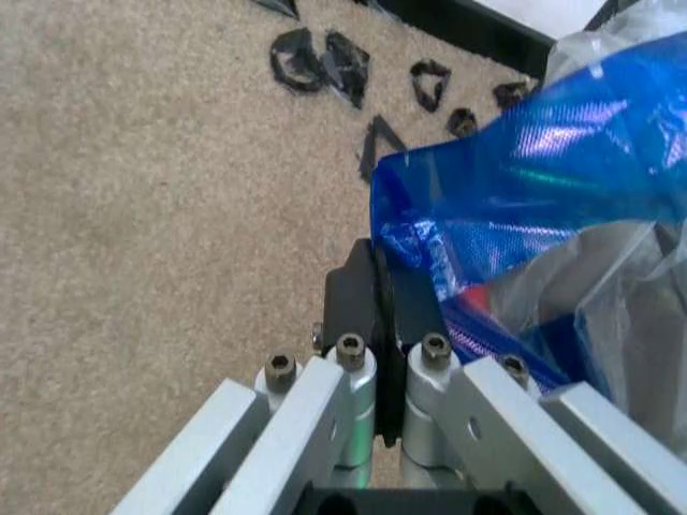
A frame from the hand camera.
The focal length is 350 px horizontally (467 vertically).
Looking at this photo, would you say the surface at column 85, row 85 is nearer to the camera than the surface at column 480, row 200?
no

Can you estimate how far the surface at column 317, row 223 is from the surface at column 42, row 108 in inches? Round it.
~10 inches

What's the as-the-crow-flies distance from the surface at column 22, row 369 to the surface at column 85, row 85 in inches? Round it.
~7 inches

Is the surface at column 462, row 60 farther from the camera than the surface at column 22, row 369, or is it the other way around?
the surface at column 462, row 60

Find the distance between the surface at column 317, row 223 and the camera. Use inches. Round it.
~14 inches

